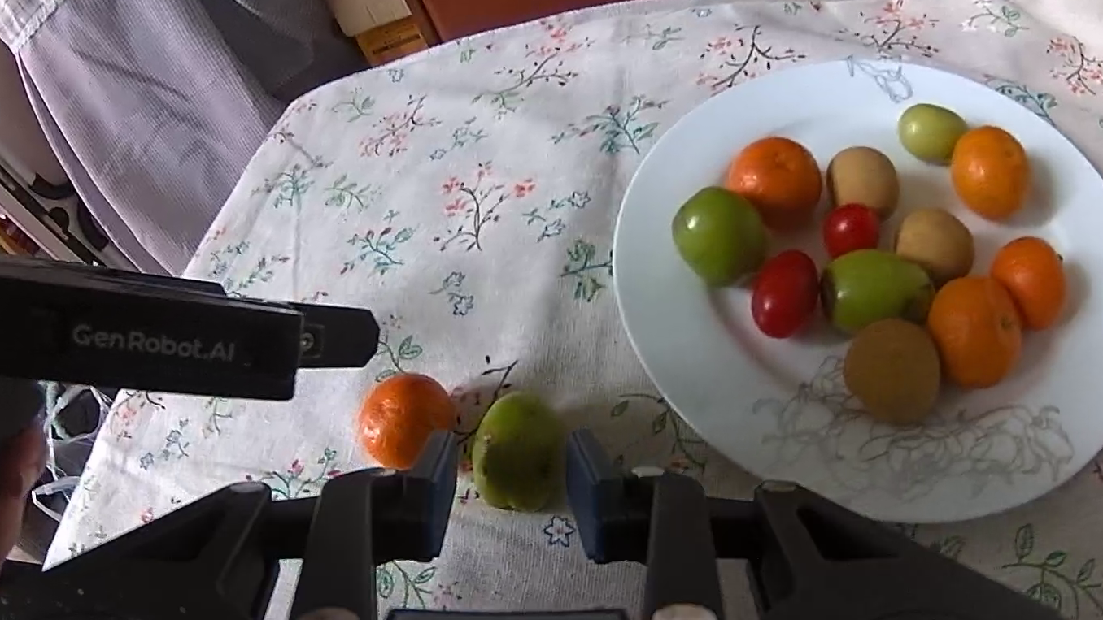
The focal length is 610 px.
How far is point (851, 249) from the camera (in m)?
0.166
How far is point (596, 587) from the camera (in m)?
0.155
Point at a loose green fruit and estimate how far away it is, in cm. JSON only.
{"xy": [517, 448], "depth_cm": 14.4}
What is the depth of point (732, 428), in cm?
15.6
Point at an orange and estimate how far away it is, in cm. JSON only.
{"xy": [403, 418], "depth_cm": 18.6}
